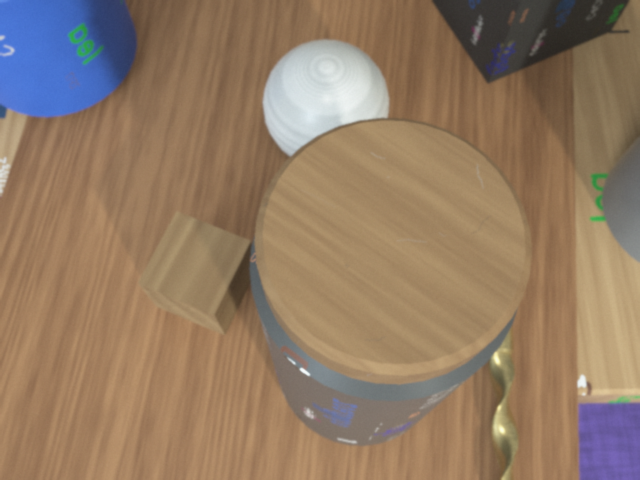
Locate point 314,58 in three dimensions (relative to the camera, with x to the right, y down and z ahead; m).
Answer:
(-0.002, -0.076, 0.284)

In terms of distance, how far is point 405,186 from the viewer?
0.159 meters

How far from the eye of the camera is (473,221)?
156mm

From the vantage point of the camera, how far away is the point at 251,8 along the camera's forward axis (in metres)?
0.363

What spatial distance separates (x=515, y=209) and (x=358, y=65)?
14.7 cm

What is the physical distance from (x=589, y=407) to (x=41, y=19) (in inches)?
40.09

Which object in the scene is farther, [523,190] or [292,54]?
[523,190]

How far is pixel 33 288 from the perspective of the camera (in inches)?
11.99

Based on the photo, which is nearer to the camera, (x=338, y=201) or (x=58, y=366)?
(x=338, y=201)

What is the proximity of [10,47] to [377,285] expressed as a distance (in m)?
0.213

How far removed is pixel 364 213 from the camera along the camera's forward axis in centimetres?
15.6

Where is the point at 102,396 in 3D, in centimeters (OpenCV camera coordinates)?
(-9.2, 6.6, 28.7)

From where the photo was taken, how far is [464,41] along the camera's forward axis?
0.349 metres

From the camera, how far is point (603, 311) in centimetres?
30.2

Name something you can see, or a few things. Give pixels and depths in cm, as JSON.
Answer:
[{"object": "ball", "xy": [321, 92], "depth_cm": 27.9}, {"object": "cube", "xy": [199, 273], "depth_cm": 27.2}]

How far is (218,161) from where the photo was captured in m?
0.329

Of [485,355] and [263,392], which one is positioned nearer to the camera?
[485,355]
